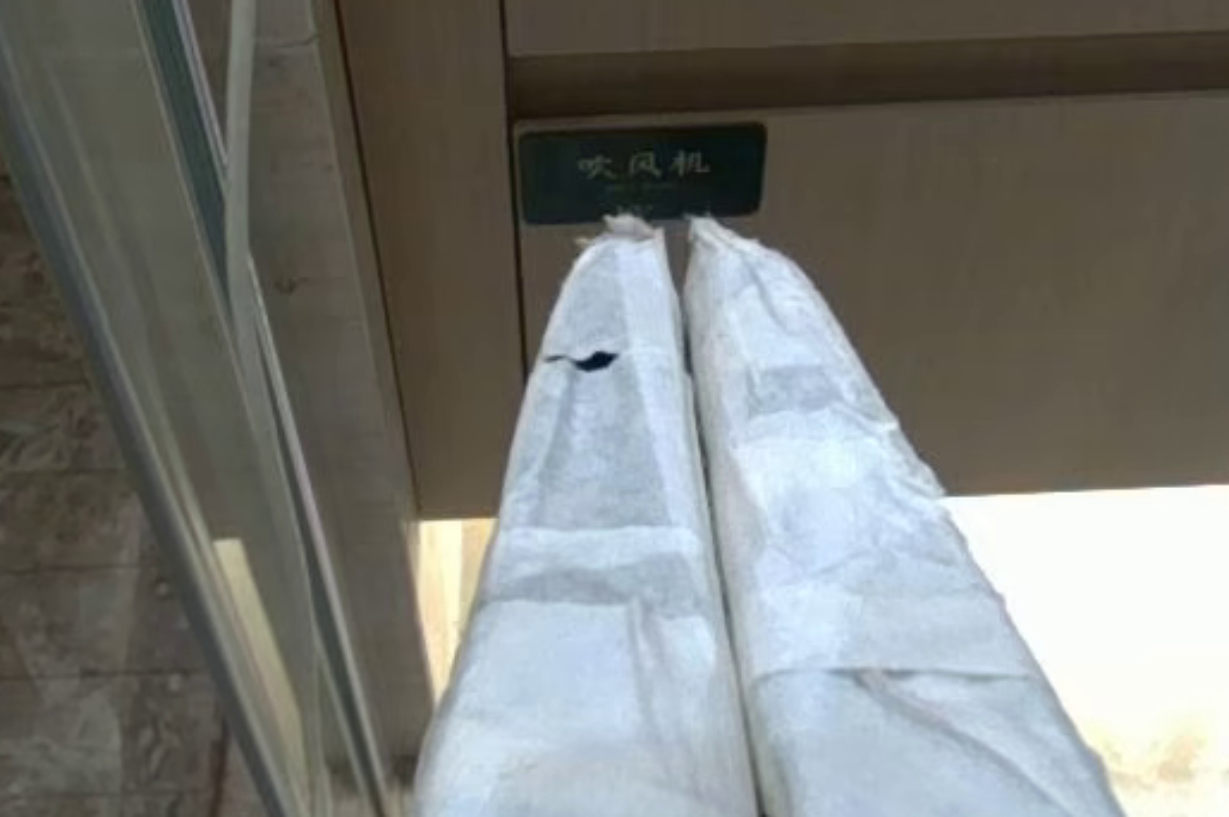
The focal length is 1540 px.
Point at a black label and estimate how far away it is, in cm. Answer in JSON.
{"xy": [644, 168], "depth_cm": 62.0}
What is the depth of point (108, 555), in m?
1.001
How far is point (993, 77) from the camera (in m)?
0.594
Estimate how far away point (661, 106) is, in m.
0.597
